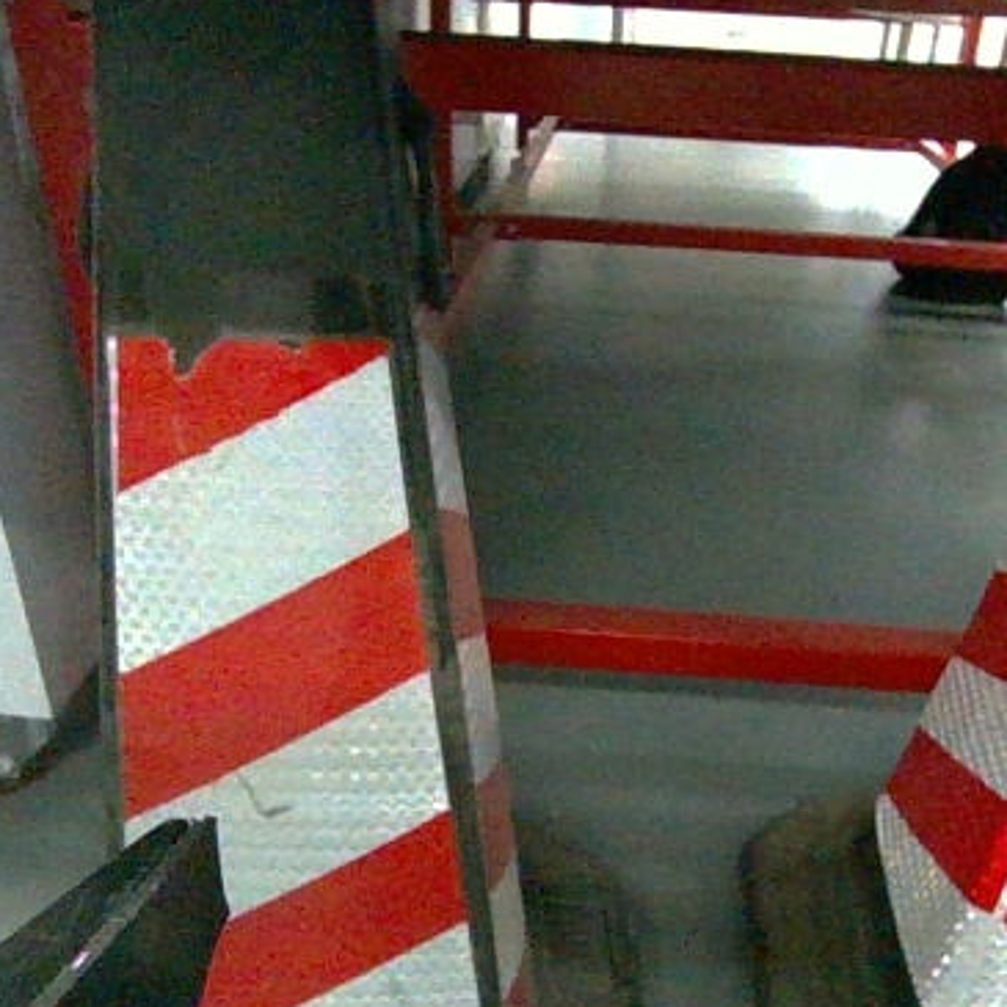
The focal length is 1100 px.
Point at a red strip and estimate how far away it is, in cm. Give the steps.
Location: (268, 680)
Edges: (123, 751), (419, 602)
Span in the image = sqrt((419 - 123)^2 + (751 - 602)^2) = 331 px
Real span: about 13.5 cm
Depth = focal length * real span / span in the image = 1100 * 13.5 / 331 = 44.9 cm
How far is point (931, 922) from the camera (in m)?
0.639
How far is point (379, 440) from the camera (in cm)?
39.8
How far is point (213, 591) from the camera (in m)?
0.415
